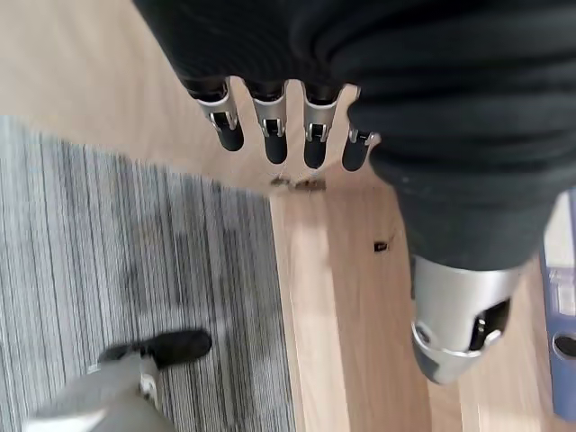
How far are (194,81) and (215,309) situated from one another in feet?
1.78

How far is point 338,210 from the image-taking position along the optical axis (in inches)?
23.81

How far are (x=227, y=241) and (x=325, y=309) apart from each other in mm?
250

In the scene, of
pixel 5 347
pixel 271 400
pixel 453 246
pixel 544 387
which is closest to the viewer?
pixel 453 246

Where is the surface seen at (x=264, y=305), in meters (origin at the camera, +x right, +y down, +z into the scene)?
(-0.066, 0.161, 0.612)

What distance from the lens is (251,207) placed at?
1.987 feet

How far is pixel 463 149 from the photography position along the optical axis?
0.178ft

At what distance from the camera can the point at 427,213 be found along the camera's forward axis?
0.215ft

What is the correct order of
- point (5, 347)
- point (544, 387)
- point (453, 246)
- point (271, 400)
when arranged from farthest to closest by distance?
point (271, 400) > point (5, 347) > point (544, 387) > point (453, 246)

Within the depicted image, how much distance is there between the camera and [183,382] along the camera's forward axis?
550 mm

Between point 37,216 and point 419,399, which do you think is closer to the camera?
point 37,216

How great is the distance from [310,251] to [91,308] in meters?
0.41

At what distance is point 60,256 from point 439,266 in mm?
604

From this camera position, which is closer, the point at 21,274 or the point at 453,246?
the point at 453,246

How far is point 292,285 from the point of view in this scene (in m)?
0.57

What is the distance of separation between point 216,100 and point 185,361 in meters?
0.55

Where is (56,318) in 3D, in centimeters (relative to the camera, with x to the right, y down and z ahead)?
(-40.6, 14.8, 48.1)

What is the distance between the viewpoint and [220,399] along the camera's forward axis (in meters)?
0.58

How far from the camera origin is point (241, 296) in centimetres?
59.5

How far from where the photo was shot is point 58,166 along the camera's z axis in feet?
1.61

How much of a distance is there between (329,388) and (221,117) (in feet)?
1.99

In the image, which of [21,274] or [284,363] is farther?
[284,363]

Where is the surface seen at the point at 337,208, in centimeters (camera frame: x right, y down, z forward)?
(9.1, -5.0, 60.3)
